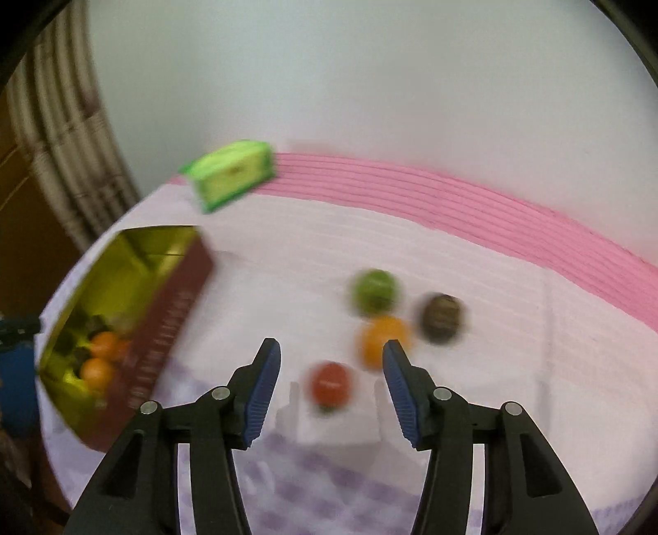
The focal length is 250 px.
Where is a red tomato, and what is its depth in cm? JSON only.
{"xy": [330, 384], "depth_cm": 14.6}
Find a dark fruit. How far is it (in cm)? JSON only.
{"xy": [441, 317], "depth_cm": 17.2}
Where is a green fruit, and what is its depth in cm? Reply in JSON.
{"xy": [375, 291], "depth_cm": 18.4}
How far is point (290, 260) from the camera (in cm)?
25.5
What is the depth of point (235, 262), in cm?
26.3
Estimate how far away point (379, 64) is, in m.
0.267
